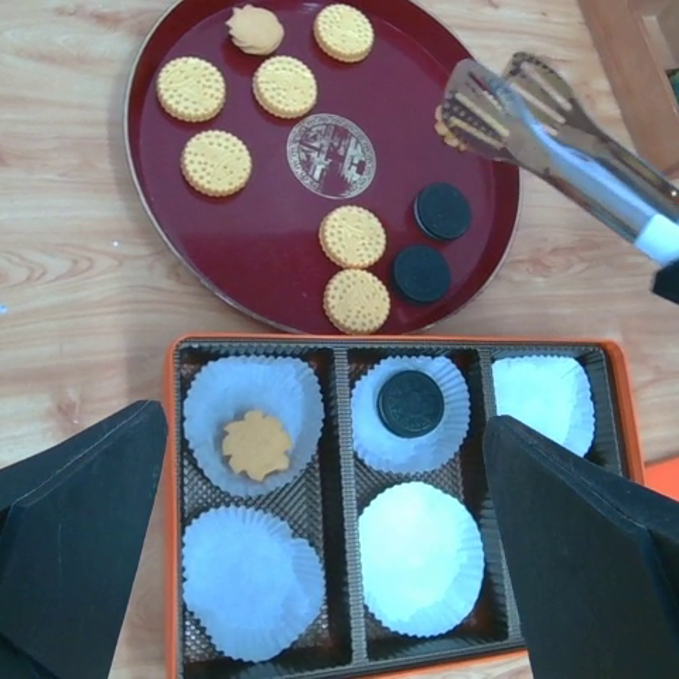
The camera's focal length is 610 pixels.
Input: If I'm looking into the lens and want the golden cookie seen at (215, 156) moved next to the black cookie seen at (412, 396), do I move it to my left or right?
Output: left
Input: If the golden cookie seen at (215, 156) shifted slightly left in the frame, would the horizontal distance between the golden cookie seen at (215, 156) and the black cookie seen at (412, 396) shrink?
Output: no
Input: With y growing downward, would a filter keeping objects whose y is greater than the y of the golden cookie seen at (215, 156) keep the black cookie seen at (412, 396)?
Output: yes
